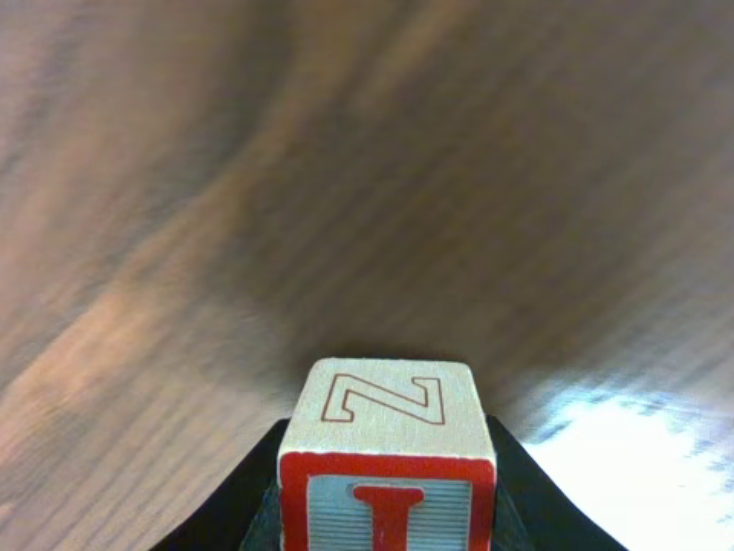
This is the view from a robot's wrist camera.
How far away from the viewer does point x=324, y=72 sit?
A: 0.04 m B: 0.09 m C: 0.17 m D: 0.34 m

B

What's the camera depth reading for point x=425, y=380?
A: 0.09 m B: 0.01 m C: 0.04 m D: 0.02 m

A

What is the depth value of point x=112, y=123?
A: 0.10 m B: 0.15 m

A

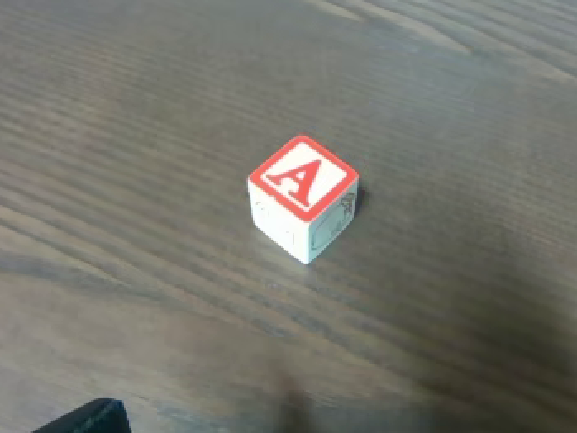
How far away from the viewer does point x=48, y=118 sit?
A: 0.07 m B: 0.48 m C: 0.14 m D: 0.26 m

D

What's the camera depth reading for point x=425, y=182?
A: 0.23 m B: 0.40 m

A

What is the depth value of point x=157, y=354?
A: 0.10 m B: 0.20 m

B

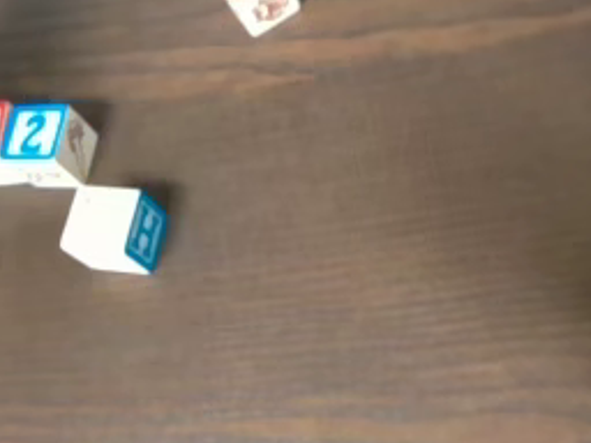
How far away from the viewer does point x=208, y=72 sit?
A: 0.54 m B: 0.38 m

B

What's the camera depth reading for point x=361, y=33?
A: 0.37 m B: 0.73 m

A

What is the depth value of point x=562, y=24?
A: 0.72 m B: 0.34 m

B

